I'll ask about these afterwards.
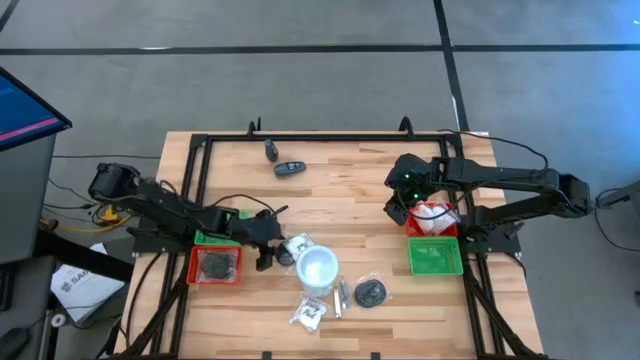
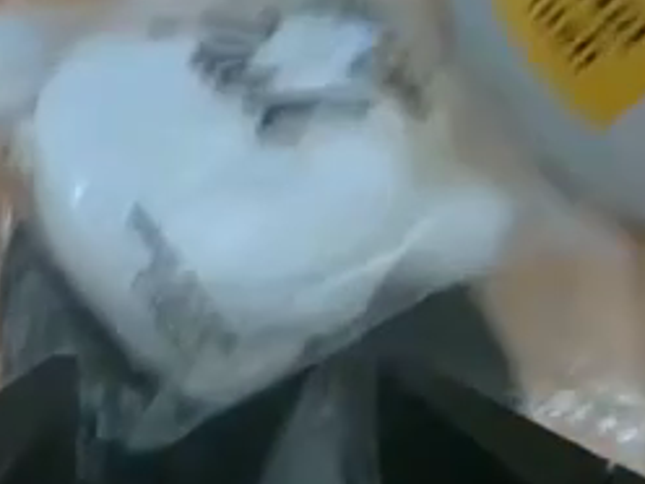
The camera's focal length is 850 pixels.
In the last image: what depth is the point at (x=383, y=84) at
About 13.9 centimetres from the camera.
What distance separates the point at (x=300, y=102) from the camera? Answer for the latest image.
It's about 13.2 centimetres away.
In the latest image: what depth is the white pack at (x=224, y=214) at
It's roughly 12.0 centimetres from the lens.
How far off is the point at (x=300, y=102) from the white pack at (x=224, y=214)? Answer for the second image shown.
roughly 2.4 centimetres
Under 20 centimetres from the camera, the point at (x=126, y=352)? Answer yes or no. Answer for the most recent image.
yes
